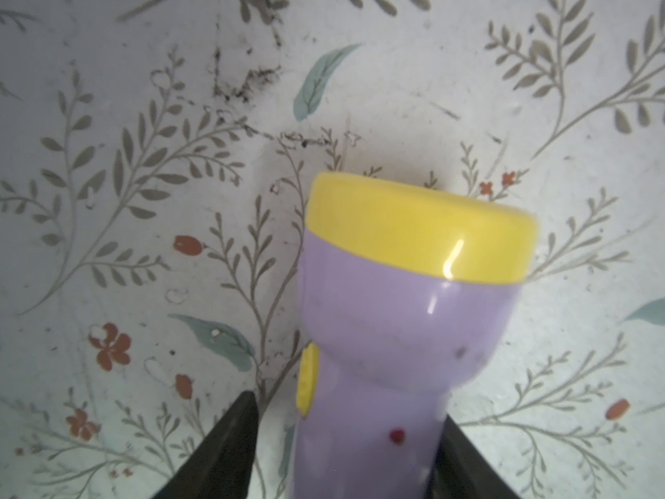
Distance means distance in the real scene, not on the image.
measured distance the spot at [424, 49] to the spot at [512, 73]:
25 mm
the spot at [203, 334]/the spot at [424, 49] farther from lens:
the spot at [203, 334]
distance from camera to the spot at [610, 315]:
84 mm
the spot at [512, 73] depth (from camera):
74 mm
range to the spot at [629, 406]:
90 mm
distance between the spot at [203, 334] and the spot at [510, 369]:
103 mm
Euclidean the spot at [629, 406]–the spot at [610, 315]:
32 mm
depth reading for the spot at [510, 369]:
91 mm
